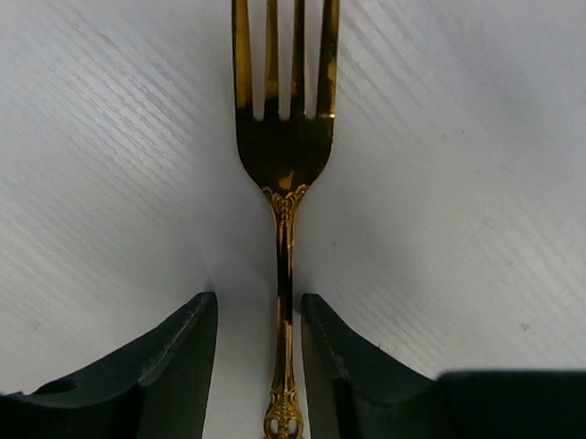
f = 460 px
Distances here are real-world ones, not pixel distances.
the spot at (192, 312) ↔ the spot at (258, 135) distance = 5.1 cm
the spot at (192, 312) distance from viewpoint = 11.8 cm
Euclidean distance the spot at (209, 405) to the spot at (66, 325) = 5.9 cm
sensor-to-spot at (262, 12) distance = 11.6 cm
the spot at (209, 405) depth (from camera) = 16.4 cm
